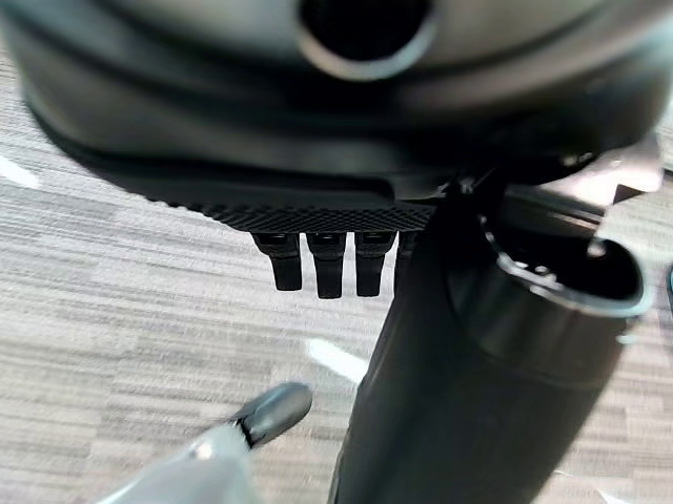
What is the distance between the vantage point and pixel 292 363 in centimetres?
57.4

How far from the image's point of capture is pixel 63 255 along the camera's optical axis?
550 mm

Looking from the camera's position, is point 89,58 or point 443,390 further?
point 443,390

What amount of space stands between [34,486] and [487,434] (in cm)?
72.8

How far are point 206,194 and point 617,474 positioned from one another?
0.96m

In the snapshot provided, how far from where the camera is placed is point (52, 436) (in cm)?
49.2

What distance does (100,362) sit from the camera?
52.1 centimetres

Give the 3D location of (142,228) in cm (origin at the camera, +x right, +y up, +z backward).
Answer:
(-37.9, 6.4, -57.7)

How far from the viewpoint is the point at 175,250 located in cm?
57.9

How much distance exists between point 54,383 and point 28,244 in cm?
24.3

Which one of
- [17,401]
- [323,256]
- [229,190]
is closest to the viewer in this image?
[229,190]

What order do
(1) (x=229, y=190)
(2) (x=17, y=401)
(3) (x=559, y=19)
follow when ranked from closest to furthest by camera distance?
1. (3) (x=559, y=19)
2. (1) (x=229, y=190)
3. (2) (x=17, y=401)

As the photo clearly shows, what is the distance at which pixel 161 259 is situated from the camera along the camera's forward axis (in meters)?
0.57

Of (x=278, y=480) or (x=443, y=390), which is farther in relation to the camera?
(x=278, y=480)

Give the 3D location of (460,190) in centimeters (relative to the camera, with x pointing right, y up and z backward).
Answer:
(2.2, 1.5, -6.4)

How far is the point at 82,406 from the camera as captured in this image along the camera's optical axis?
508mm

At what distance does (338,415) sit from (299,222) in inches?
22.01

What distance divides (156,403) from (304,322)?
0.893 ft

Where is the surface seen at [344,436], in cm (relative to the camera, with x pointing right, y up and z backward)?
(-1.3, -30.6, -56.4)

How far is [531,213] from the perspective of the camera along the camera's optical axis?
2.24 inches

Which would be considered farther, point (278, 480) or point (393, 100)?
point (278, 480)

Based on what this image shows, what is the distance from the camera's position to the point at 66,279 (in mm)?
543

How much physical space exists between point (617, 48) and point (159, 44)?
0.06 metres
